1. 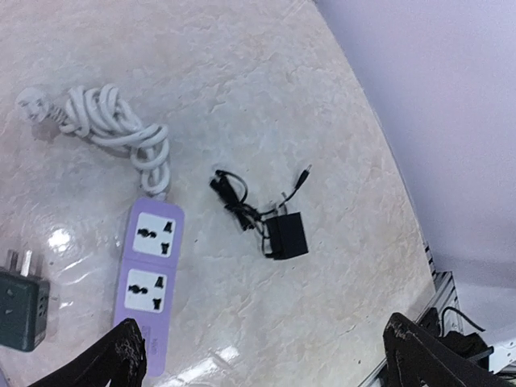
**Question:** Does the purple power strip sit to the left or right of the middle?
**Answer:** left

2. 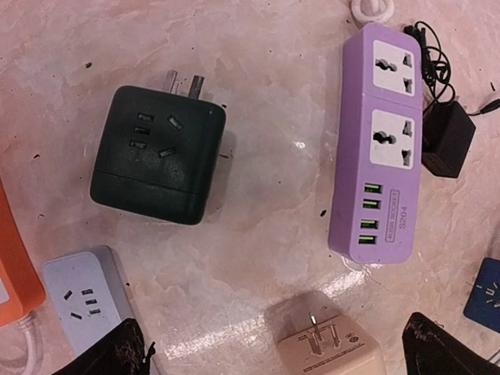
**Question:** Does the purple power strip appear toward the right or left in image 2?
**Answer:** right

